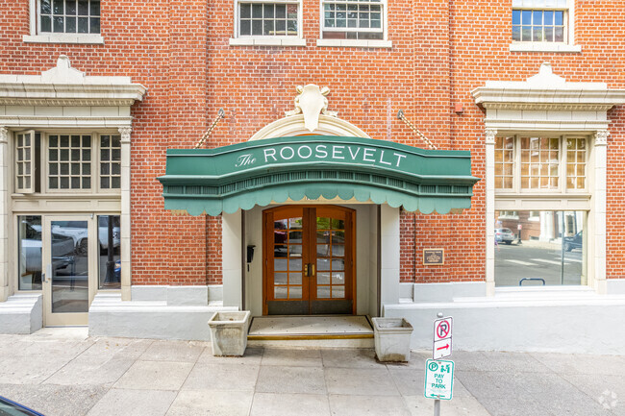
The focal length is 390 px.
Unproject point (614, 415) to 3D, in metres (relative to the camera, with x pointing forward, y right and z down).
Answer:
(5.56, 4.31, 2.96)

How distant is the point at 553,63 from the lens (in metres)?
8.19

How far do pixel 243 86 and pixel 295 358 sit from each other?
5.35 meters

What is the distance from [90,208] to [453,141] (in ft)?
25.0

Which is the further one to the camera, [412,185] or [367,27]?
[367,27]

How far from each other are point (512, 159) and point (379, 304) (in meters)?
4.22

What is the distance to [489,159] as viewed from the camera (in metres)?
8.00

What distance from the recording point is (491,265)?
8086mm

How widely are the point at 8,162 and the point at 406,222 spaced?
26.6 feet

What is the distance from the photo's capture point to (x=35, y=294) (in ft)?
26.2

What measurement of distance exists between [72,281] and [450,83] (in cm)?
886

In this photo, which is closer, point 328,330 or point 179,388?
point 179,388

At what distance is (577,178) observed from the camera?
8.46 meters

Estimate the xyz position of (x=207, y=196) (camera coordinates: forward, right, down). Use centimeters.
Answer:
(562, -152, -17)

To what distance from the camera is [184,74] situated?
25.5 ft

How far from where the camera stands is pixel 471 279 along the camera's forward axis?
8.09 metres

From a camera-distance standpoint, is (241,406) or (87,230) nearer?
(241,406)

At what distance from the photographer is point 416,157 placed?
18.6 ft

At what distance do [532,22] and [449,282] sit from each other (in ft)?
19.3

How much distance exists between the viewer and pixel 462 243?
8.05m

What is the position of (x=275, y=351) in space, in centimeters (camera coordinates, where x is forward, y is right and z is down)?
(736, -70, 271)
